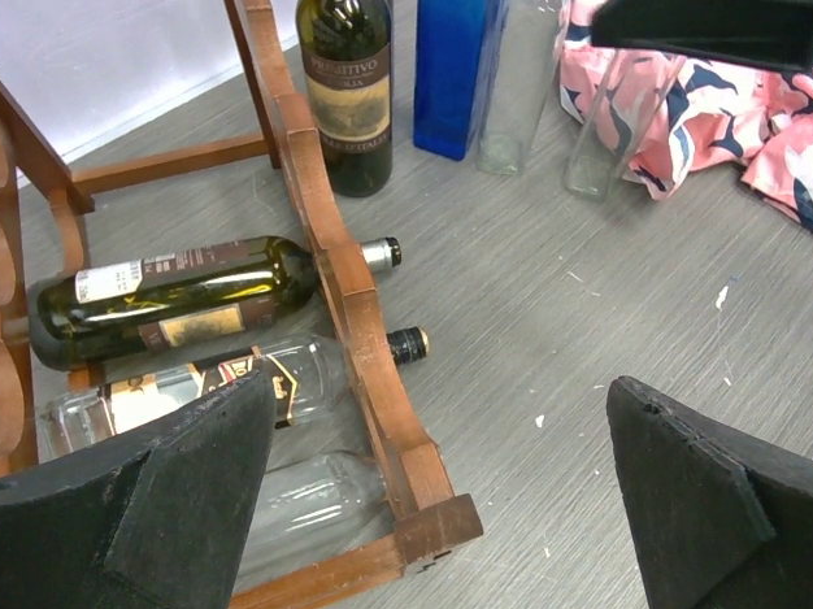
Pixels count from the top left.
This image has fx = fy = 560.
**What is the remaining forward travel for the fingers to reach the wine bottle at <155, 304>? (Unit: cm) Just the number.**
19.6

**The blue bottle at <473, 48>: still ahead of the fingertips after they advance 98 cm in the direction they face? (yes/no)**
No

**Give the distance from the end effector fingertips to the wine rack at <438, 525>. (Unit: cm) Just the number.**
6.8

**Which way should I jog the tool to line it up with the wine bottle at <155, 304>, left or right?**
left

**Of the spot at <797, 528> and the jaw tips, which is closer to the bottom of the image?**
The spot at <797, 528>

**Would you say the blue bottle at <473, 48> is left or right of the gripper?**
right

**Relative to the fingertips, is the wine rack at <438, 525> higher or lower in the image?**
Lower

